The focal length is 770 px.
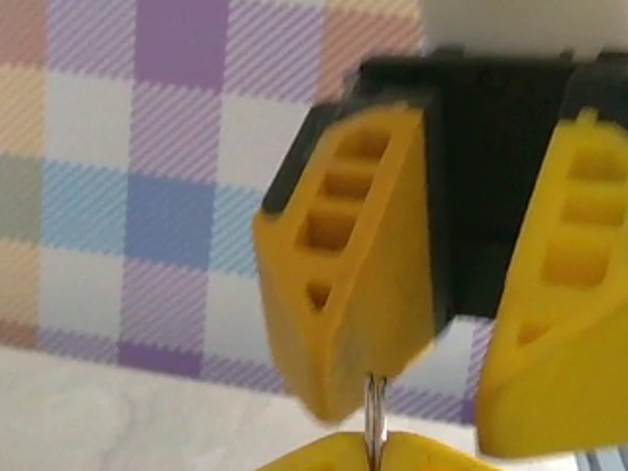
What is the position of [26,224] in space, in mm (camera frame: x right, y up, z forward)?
(-286, 12, 790)

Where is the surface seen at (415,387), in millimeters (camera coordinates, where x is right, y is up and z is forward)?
(99, -147, 756)

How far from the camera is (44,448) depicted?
589 millimetres

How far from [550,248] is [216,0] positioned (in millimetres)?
624

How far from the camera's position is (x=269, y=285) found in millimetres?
137

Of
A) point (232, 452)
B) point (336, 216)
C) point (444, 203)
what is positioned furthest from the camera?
point (232, 452)

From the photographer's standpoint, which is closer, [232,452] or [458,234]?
[458,234]

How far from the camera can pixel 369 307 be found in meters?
0.14

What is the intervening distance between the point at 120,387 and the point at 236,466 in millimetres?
149

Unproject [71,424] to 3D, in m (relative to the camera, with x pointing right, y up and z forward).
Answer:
(-0.188, -0.147, 0.624)

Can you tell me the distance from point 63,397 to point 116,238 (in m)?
0.17

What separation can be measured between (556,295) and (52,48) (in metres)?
0.71

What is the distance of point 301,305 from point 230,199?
0.62 m

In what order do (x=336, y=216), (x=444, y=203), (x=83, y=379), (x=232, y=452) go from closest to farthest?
(x=336, y=216) < (x=444, y=203) < (x=232, y=452) < (x=83, y=379)

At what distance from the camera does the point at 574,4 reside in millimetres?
162

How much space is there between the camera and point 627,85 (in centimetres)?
14.7

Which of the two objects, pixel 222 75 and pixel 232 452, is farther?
pixel 222 75

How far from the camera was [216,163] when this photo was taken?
2.418 feet

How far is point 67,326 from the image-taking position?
81.2cm

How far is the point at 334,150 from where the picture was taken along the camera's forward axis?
153 millimetres

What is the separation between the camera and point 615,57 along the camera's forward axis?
16.0 cm

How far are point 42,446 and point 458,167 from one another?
0.50 m

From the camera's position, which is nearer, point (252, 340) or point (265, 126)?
point (265, 126)
